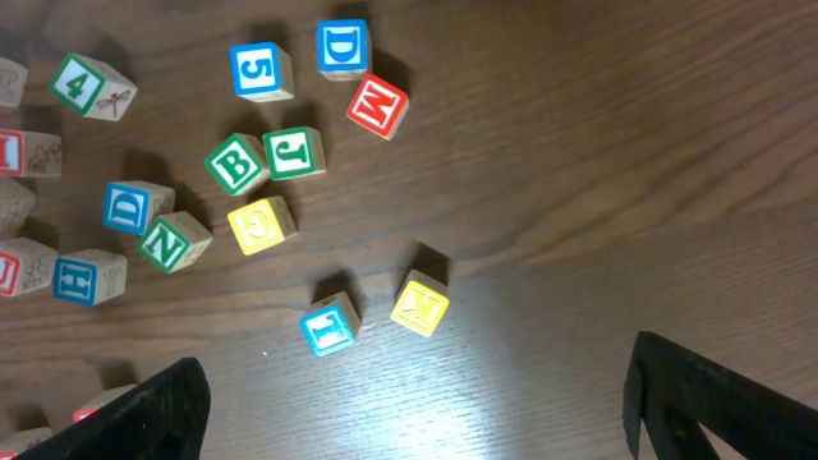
camera-to-plain yellow cube seen at <262, 224> distance: 27.3 centimetres.
the plain yellow cube seen at <262, 224> width (real): 3.8 centimetres.
